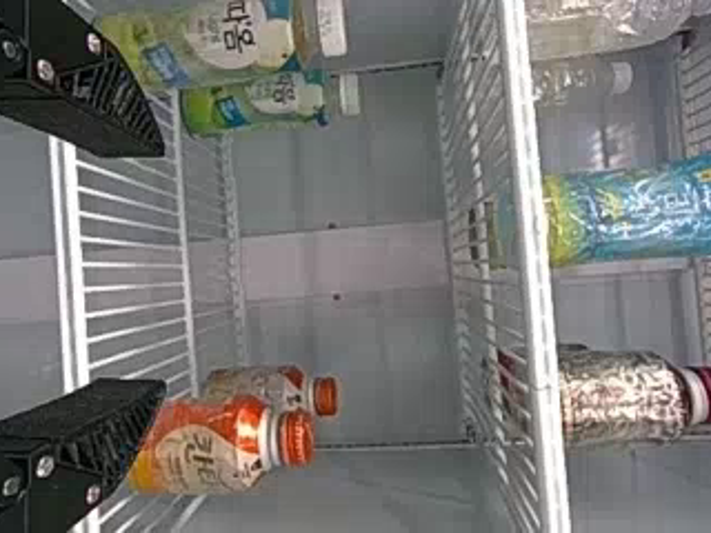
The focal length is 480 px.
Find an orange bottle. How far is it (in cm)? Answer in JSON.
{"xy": [214, 445], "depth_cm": 32.4}
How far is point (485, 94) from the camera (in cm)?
40.2
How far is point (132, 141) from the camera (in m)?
0.161
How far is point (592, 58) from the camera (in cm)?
43.7
